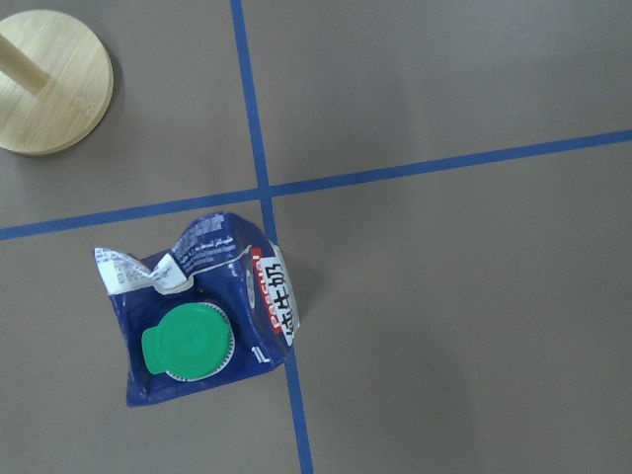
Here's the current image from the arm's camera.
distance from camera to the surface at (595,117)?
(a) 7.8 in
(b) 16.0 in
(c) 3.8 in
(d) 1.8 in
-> (b)
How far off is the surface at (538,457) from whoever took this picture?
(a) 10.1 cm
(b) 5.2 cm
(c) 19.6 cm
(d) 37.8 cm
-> (d)
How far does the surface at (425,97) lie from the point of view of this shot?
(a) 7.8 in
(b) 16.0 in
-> (b)
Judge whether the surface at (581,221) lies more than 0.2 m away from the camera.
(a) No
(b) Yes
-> (b)
